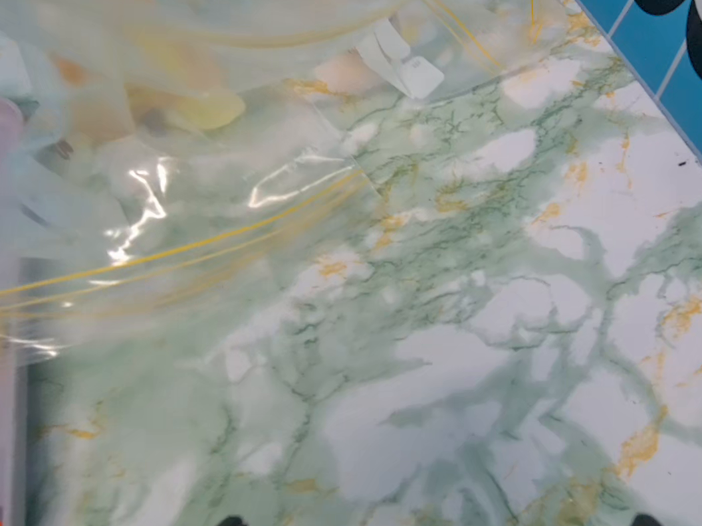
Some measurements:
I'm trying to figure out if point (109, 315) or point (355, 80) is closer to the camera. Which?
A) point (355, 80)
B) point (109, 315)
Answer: B)
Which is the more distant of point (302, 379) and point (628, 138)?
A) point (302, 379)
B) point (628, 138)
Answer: B)
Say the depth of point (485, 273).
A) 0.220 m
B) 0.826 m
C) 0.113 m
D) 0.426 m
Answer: A)
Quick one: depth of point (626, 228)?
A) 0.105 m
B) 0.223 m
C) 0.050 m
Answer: B)
